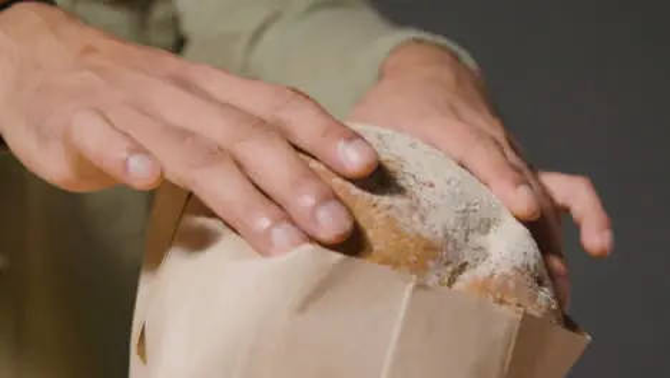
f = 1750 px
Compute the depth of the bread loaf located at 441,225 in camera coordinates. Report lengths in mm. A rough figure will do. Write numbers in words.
Seven hundred one millimetres.

